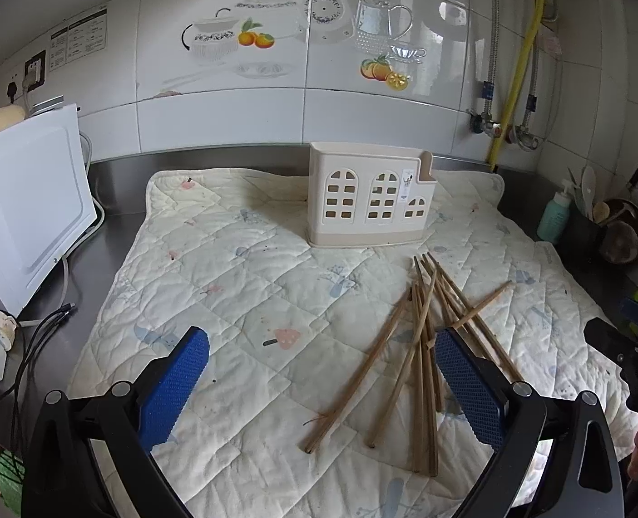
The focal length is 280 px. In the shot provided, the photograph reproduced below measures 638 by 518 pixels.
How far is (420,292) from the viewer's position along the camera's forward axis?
1.104 feet

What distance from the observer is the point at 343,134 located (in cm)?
50.5

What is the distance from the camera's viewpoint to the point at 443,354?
0.349ft

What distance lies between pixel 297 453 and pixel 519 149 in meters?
0.785

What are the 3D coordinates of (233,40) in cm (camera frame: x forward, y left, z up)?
(36.5, 15.3, 38.4)

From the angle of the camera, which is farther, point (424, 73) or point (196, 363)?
point (424, 73)

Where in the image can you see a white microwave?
(24,212)

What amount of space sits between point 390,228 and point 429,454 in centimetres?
32.0

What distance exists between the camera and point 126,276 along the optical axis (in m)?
0.323

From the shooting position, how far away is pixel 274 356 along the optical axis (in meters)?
0.253

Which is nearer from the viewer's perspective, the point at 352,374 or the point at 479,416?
the point at 479,416

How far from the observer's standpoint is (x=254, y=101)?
44.3 cm

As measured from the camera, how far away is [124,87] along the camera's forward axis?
0.365 metres

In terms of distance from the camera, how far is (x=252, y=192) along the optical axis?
50.3cm

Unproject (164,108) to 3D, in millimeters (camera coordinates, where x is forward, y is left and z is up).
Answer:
(413, 295, 283)

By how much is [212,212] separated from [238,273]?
0.623 ft

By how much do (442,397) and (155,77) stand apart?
2.116ft

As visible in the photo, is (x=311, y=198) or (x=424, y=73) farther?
(x=424, y=73)
